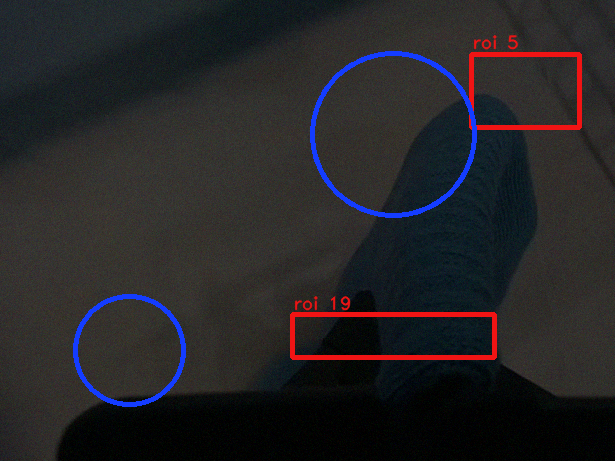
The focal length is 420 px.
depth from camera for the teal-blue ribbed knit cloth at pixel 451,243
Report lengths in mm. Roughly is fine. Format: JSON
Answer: {"answer_mm": 73}
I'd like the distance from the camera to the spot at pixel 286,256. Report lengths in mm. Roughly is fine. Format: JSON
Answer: {"answer_mm": 214}
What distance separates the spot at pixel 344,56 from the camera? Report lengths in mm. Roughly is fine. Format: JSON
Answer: {"answer_mm": 230}
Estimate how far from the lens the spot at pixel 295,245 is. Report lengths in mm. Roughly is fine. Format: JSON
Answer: {"answer_mm": 214}
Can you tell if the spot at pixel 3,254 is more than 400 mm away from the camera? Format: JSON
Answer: {"answer": false}
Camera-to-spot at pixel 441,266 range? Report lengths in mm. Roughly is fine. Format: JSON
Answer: {"answer_mm": 71}
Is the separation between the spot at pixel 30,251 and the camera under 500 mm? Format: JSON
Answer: {"answer": true}
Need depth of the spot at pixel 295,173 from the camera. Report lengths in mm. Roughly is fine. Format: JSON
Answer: {"answer_mm": 220}
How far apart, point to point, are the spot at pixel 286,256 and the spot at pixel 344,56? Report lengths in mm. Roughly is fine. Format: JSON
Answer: {"answer_mm": 116}
